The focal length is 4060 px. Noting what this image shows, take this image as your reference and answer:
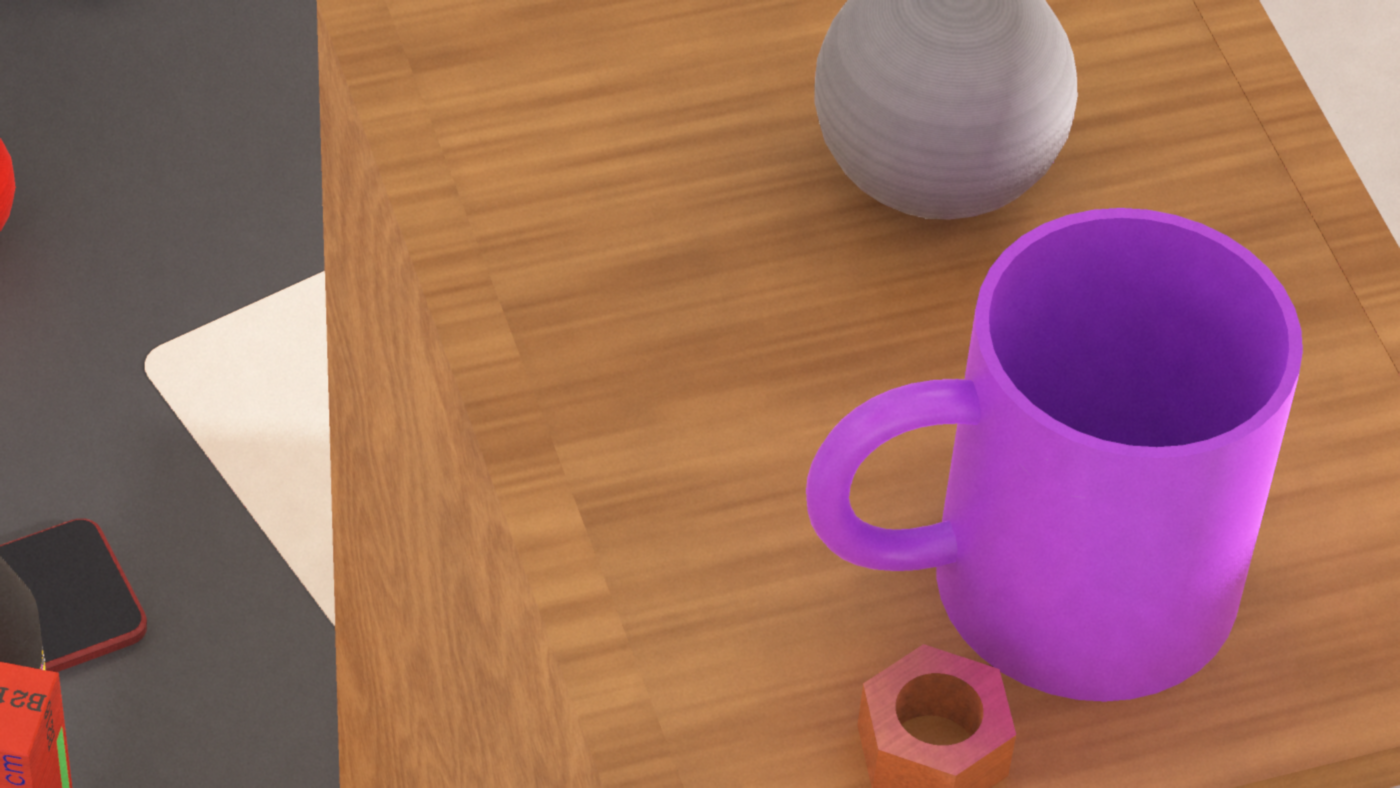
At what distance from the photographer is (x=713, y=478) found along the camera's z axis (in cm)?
98.9

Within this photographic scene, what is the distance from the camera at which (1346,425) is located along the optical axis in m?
1.010

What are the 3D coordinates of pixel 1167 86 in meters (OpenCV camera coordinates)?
(0.125, -0.082, 1.082)

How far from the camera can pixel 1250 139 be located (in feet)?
3.514

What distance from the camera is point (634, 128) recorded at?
106.2 cm

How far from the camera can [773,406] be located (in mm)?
1004

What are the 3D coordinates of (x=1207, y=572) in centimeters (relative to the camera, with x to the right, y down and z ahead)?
(11.6, 4.1, 92.4)

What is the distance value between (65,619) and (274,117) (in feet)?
1.024

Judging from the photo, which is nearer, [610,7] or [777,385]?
[777,385]

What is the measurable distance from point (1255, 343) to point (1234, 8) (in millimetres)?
196

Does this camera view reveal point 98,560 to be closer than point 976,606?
No

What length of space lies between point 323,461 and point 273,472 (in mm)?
23

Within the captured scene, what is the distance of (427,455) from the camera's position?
1066mm

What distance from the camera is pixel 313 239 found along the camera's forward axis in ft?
6.157

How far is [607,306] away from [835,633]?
11.4cm

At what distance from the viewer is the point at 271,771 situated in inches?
66.43

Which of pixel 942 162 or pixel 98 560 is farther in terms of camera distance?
pixel 98 560
